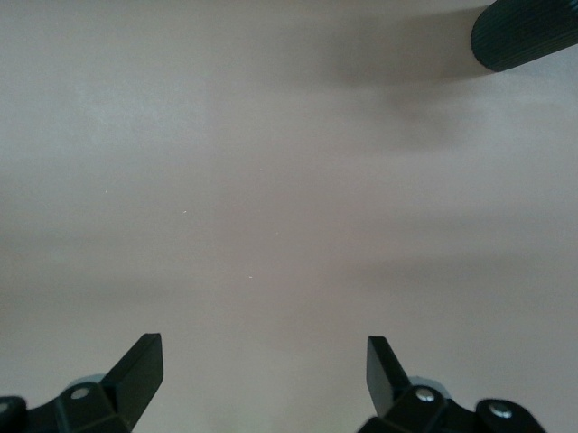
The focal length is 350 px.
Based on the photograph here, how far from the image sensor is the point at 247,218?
1.879ft

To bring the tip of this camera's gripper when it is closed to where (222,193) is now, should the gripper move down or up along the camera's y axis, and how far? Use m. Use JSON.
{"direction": "up", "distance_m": 0.099}

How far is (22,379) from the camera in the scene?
2.073ft

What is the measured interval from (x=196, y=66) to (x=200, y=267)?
12.59 inches

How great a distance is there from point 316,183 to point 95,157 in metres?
0.354

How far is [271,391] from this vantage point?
0.639 metres

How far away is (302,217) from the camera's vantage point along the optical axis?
573 mm

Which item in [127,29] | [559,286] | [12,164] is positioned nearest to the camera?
[127,29]

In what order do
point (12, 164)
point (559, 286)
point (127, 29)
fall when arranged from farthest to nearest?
1. point (559, 286)
2. point (12, 164)
3. point (127, 29)

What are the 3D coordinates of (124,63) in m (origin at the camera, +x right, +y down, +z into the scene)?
(-0.252, -0.233, 0.523)

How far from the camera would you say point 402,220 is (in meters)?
0.575

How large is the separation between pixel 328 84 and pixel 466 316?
1.508 ft

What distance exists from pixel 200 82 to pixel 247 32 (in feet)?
0.335

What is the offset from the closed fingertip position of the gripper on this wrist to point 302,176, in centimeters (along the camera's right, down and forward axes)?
(2.9, -12.6, 39.5)

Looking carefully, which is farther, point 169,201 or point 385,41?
point 169,201

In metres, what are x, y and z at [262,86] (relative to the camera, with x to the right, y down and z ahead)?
(-0.044, -0.201, 0.531)

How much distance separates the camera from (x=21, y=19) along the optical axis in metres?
0.511

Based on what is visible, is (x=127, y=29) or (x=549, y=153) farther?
(x=549, y=153)

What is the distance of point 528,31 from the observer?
15.63 inches

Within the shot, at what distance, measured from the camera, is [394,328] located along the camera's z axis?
0.614 m

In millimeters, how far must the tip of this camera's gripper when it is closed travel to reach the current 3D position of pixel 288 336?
476

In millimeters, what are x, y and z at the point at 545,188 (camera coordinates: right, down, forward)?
(414, -47, 565)

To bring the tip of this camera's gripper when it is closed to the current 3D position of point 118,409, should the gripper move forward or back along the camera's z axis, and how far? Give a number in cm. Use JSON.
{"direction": "back", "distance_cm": 4.9}

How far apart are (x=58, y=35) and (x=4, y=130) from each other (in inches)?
6.75

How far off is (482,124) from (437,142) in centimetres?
7.5

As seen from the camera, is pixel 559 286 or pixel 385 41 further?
pixel 559 286

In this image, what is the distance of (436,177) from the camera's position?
22.08 inches
